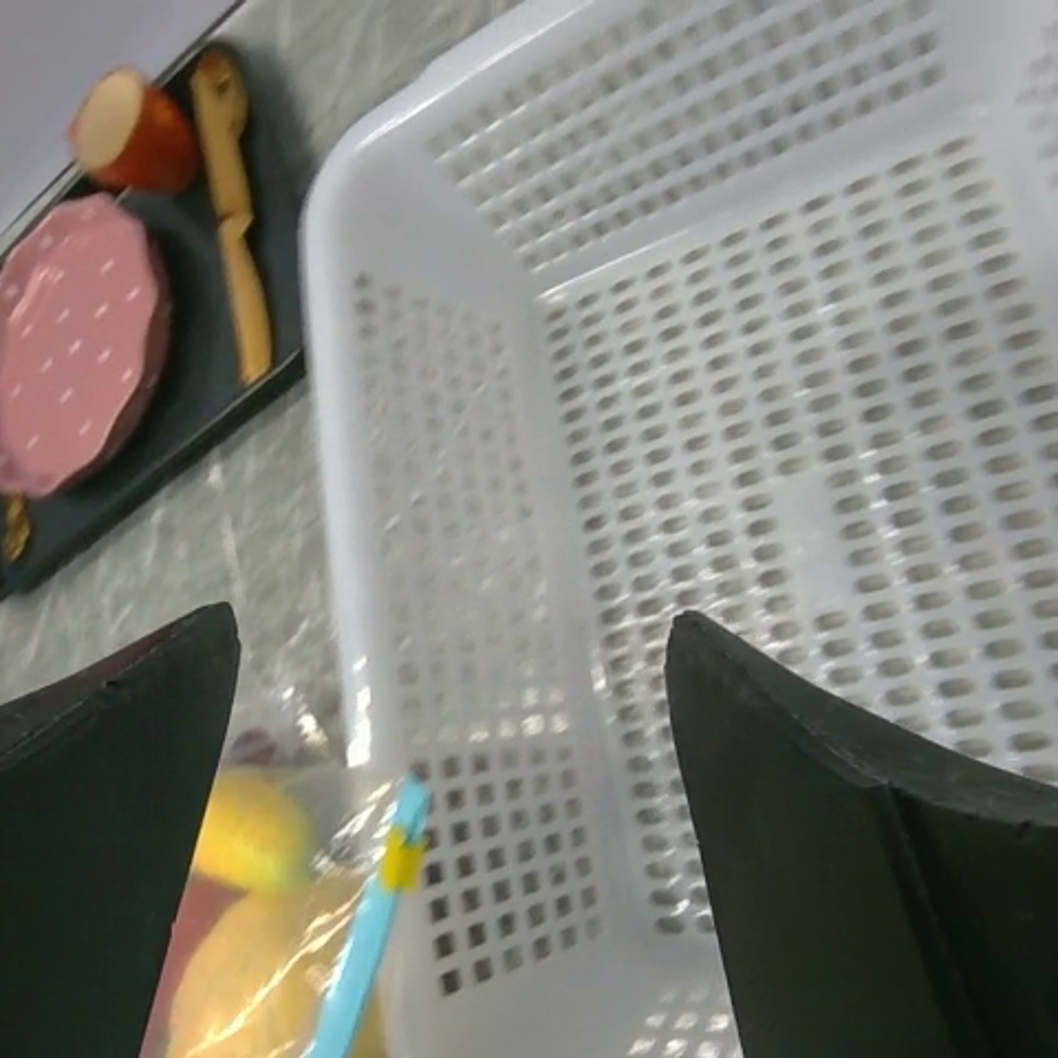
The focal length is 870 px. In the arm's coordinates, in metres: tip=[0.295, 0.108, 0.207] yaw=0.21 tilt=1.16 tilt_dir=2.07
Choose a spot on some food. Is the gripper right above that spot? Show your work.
Food: at (261, 970)
Going straight down, the gripper lands at: (763, 665)
Error right in the image: about -0.123 m
Error up in the image: about -0.092 m
Image right, in the arm's axes = (cos(yaw), sin(yaw)) = (cos(0.21), sin(0.21)) = (0.978, 0.208)
Image up, in the arm's axes = (-sin(yaw), cos(yaw)) = (-0.208, 0.978)
Move = error right * image right + error up * image up = -0.123 * (0.978, 0.208) + (-0.092) * (-0.208, 0.978) = (-0.101, -0.116) m
Target = tip + move = (0.295, 0.108) + (-0.101, -0.116) = (0.194, -0.008) m
Distance to move = sqrt((-0.101)^2 + (-0.116)^2) = 0.154 m
Lined up (within 0.02 m)? 0.154 >= 0.02, so no
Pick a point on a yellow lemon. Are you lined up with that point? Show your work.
Yellow lemon: at (254, 836)
Going straight down, the gripper lands at: (763, 665)
Error right in the image: about -0.129 m
Error up in the image: about -0.054 m
Image right, in the arm's axes = (cos(yaw), sin(yaw)) = (cos(0.21), sin(0.21)) = (0.978, 0.208)
Image up, in the arm's axes = (-sin(yaw), cos(yaw)) = (-0.208, 0.978)
Move = error right * image right + error up * image up = -0.129 * (0.978, 0.208) + (-0.054) * (-0.208, 0.978) = (-0.115, -0.080) m
Target = tip + move = (0.295, 0.108) + (-0.115, -0.080) = (0.180, 0.028) m
Distance to move = sqrt((-0.115)^2 + (-0.080)^2) = 0.140 m
Lined up (within 0.02 m)? 0.140 >= 0.02, so no
